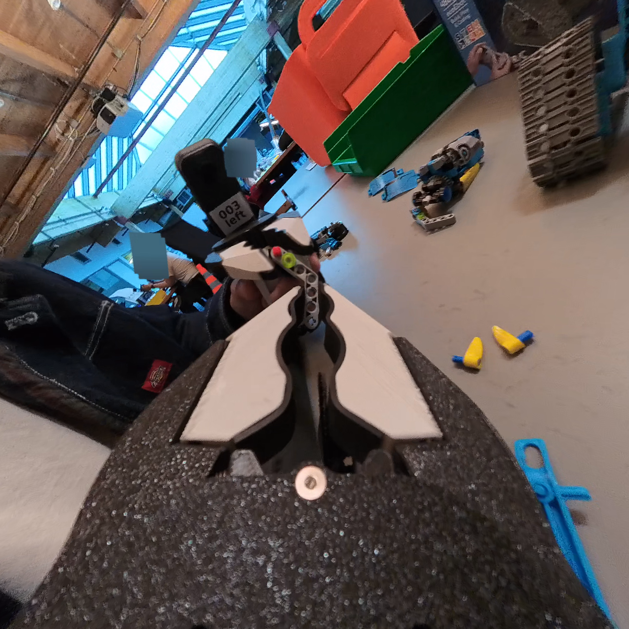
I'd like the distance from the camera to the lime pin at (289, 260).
Around 5.7in.
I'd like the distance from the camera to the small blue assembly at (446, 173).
Around 11.1in.
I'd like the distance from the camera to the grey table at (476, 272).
Around 8.4in.
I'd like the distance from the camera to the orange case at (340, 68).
Around 24.0in.
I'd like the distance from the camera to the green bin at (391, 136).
Around 19.9in.
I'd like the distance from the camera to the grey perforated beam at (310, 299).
Around 5.2in.
